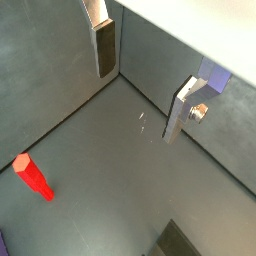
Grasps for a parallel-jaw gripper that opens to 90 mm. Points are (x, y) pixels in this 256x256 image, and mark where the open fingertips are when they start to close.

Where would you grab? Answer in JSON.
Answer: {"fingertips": [[18, 191], [44, 161]]}

